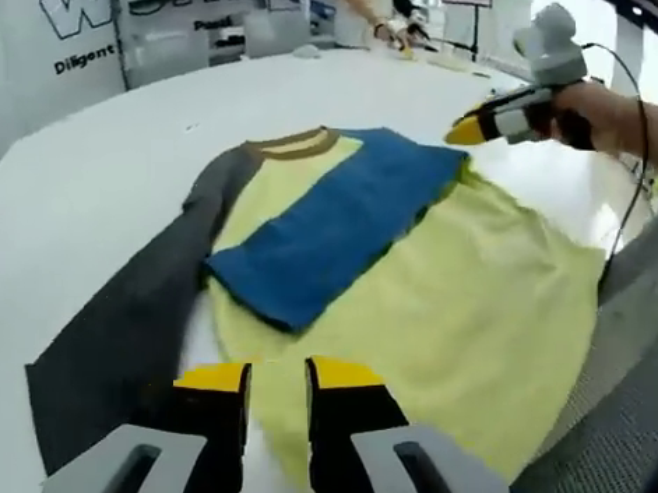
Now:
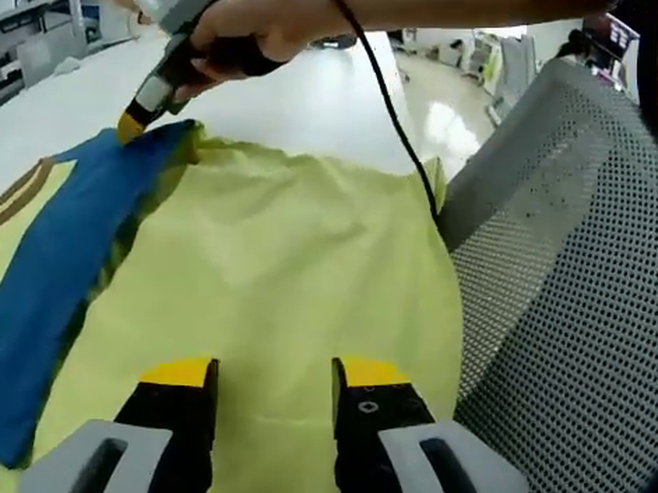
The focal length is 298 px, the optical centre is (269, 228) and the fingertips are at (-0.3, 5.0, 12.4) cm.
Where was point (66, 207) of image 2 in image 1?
[367, 172]
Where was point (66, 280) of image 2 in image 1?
[378, 221]
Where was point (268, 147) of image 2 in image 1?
[507, 193]
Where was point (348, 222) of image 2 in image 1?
[548, 262]
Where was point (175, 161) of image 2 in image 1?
[451, 176]
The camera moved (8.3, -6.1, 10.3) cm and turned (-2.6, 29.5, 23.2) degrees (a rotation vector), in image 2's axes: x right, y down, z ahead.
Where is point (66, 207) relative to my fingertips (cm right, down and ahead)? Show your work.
Same point in image 1: (367, 172)
Lens distortion: too large to triangulate
Depth ≈ 21.2 cm
Right of the camera ≈ -17.5 cm
Down from the camera ≈ -1.8 cm
Offset = (right, down, depth) - fingertips = (-17.5, -1.8, 21.2) - (-0.3, 5.0, 12.4) = (-17.2, -6.8, 8.8) cm
Between the fingers? no
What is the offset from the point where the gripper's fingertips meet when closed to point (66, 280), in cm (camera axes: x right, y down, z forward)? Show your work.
Same point in image 1: (378, 221)
Lens distortion: too large to triangulate
Depth ≈ 16.0 cm
Right of the camera ≈ -13.4 cm
Down from the camera ≈ 3.4 cm
Offset = (right, down, depth) - fingertips = (-13.4, 3.4, 16.0) - (-0.3, 5.0, 12.4) = (-13.1, -1.6, 3.6) cm
Between the fingers? no
